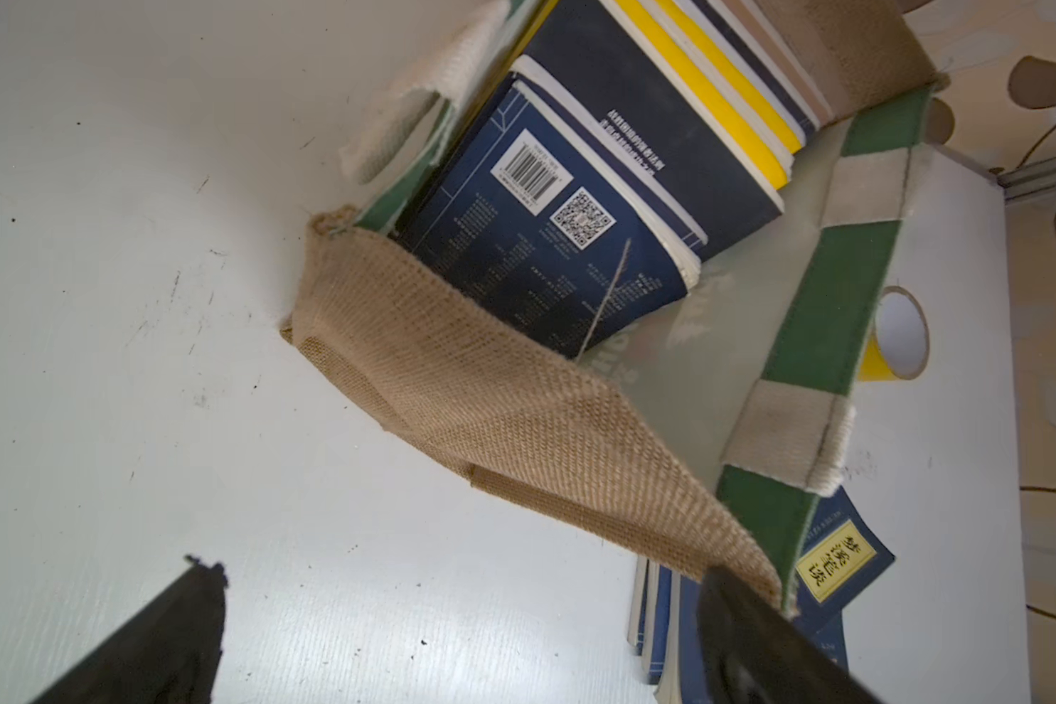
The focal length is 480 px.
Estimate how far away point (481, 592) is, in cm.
35.5
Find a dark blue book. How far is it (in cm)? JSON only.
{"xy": [527, 227], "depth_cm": 25.6}
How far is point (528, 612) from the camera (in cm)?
36.4
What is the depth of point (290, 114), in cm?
35.9
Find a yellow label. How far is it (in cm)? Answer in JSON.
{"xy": [844, 552], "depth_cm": 41.2}
